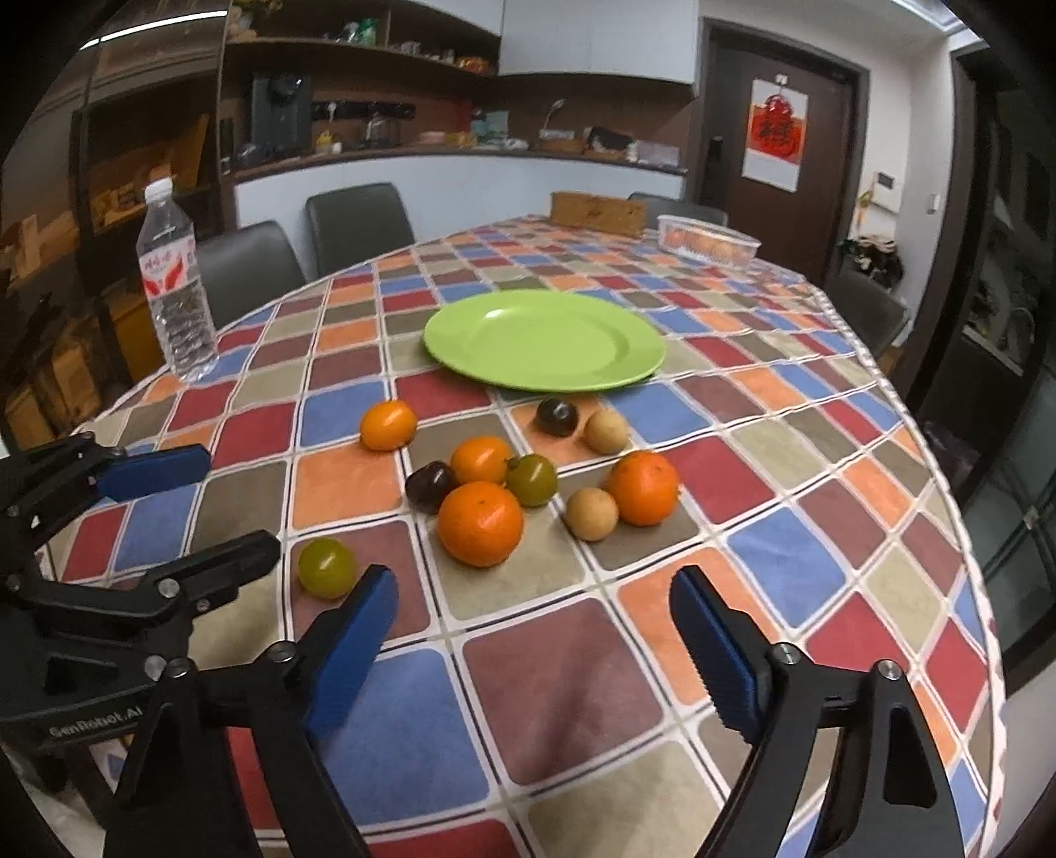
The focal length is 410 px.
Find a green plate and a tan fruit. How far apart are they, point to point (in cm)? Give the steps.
Green plate: at (544, 340), depth ≈ 37.5 cm
Tan fruit: at (592, 513), depth ≈ 19.7 cm
Offset in the image plane ≈ 13.8 cm
Depth offset = 37.5 - 19.7 = 17.8 cm
Total distance = sqrt(offset in the image plane^2 + depth offset^2) = sqrt(13.8^2 + 17.8^2) = 22.5 cm
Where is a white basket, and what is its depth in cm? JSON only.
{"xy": [694, 239], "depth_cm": 80.3}
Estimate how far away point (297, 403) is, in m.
0.288
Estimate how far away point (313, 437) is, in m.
0.258
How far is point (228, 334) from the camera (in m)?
0.406
